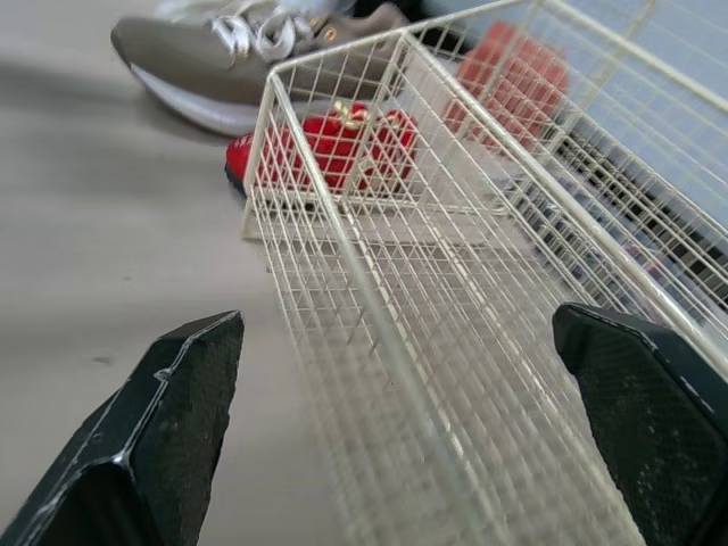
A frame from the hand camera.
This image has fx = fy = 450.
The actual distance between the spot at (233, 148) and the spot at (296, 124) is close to 0.098 m.
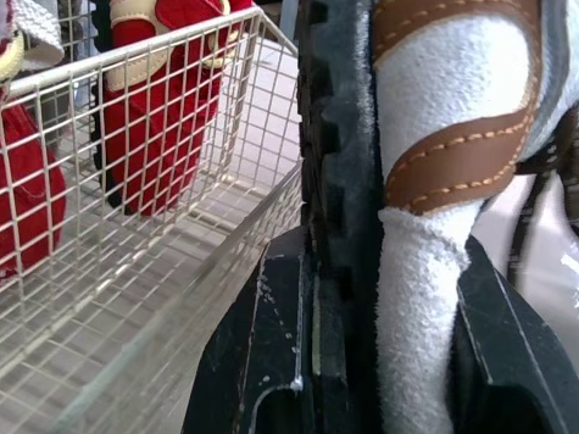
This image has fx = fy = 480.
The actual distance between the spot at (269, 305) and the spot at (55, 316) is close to 0.208 m.
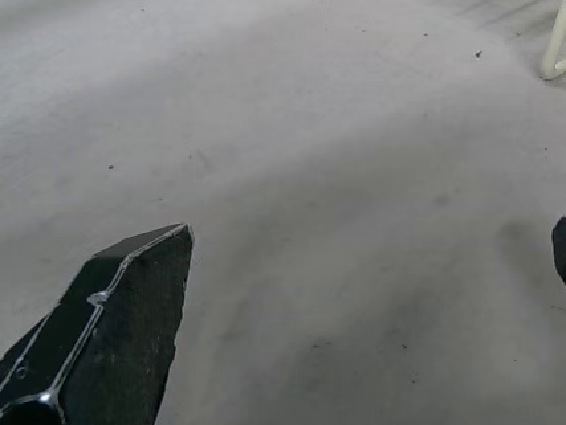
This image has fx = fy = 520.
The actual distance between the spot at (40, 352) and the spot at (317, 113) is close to 0.107 m.
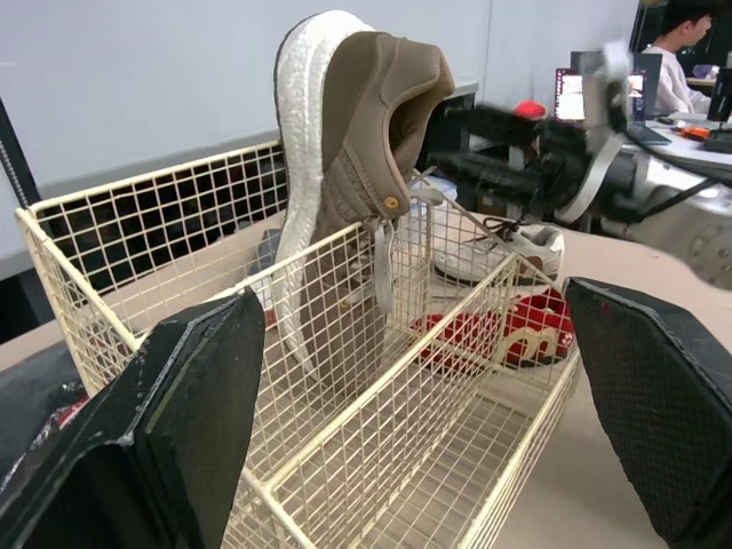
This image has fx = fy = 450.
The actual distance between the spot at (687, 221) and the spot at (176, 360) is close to 0.317 m.
